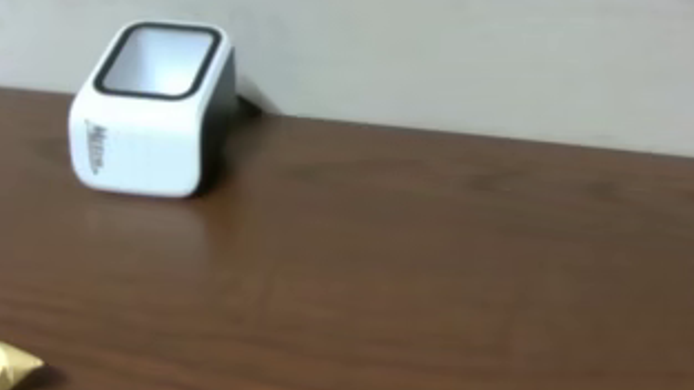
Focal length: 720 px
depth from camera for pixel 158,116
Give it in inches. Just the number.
18.4

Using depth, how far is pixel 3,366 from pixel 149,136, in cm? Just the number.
18.9

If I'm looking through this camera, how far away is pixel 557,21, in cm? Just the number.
53.5

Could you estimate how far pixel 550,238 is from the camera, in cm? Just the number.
45.7

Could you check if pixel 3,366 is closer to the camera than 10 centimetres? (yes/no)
No.

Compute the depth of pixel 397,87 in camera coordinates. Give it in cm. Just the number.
58.5

